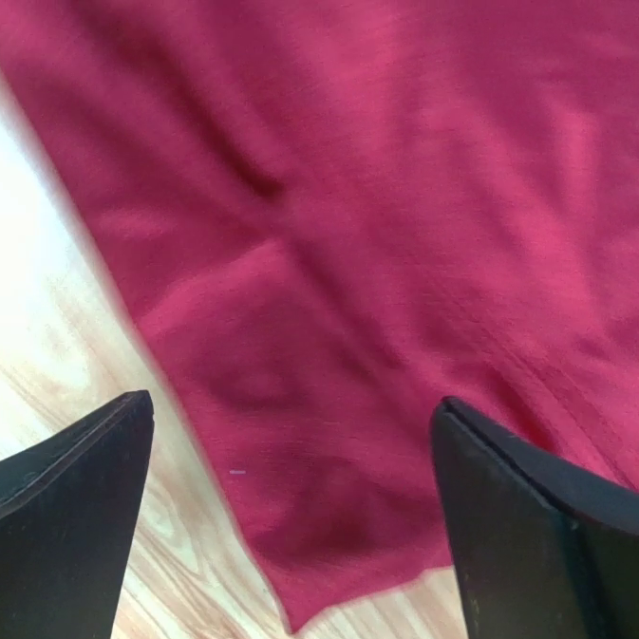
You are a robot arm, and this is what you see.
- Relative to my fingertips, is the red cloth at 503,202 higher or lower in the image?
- higher
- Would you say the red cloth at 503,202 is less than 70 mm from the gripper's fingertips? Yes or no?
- no
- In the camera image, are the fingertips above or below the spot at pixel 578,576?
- above
